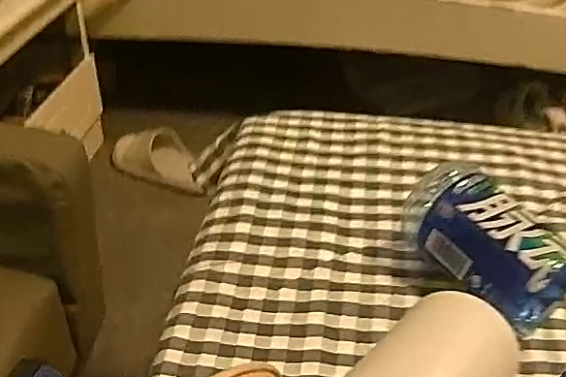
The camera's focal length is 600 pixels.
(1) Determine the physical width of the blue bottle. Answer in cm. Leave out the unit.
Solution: 6.0
